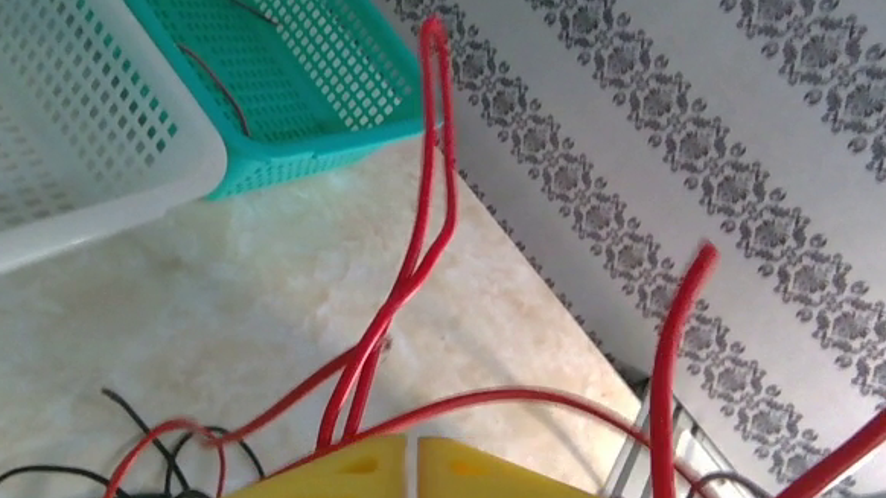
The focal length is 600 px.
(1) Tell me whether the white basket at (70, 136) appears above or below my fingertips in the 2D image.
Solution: above
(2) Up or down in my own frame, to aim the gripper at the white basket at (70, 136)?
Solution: down
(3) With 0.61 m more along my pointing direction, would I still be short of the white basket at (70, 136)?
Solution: no
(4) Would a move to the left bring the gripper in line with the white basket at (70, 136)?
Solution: yes
